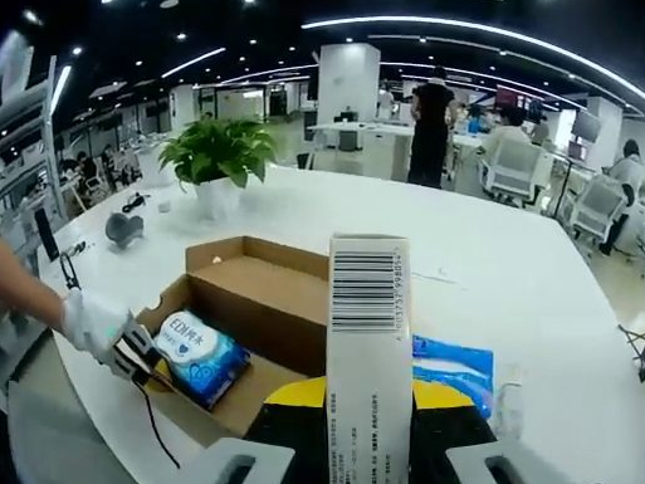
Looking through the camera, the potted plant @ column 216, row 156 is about 0.68 metres away.
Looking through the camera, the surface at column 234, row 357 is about 0.31 metres away.
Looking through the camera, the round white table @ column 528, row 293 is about 0.42 metres away.
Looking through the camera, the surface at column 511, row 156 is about 1.72 metres away.
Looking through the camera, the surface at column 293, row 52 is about 4.80 metres away.
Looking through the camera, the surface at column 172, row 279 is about 0.52 metres away.
